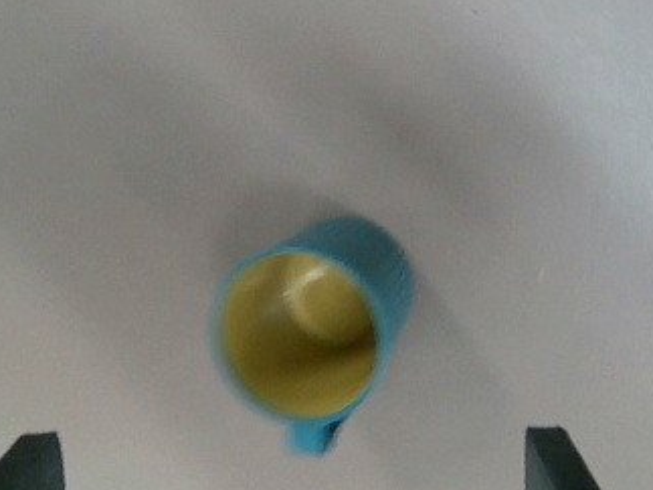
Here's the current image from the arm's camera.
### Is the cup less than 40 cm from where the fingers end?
yes

